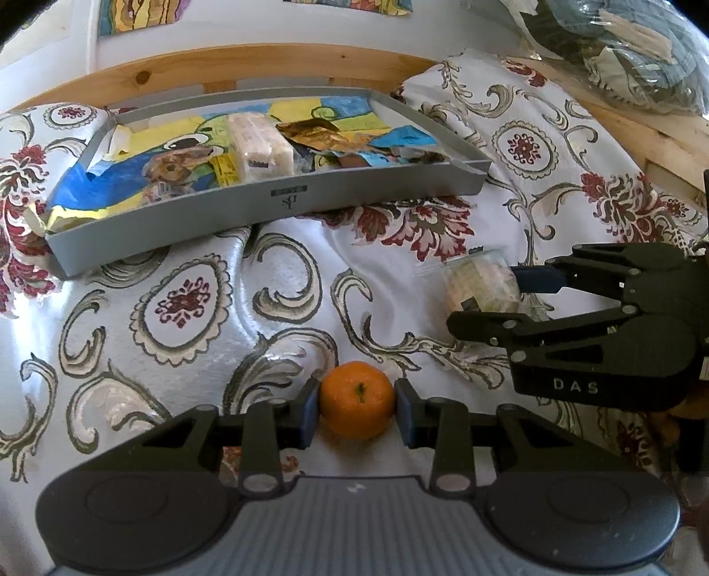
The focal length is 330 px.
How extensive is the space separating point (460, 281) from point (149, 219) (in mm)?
196

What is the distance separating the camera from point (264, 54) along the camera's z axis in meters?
0.333

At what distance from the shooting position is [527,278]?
19.4 centimetres

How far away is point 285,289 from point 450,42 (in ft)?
2.119

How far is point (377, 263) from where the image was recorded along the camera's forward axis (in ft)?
0.702

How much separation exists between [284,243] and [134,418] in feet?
0.440

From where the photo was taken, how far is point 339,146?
0.754ft

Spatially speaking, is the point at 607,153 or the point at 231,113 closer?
the point at 607,153

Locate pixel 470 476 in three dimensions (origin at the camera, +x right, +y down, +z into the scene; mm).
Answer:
(24, 36, 61)

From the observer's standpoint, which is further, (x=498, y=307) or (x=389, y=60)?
(x=389, y=60)

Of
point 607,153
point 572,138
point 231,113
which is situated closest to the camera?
point 607,153

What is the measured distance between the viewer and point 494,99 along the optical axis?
32.2 centimetres

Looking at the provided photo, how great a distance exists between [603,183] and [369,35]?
451mm

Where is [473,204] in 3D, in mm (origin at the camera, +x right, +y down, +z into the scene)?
(102, -91, 266)

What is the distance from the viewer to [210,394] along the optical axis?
0.140m

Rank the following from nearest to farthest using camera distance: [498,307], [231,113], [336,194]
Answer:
[498,307] < [336,194] < [231,113]

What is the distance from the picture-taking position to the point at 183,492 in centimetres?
5.1

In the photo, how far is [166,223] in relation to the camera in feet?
0.564

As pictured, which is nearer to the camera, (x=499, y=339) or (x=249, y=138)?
(x=499, y=339)

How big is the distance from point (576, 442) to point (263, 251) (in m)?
0.187

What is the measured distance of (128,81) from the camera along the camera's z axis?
0.265m

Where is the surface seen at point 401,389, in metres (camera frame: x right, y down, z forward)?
(0.018, 0.034, 0.131)

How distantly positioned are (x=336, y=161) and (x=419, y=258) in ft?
0.316
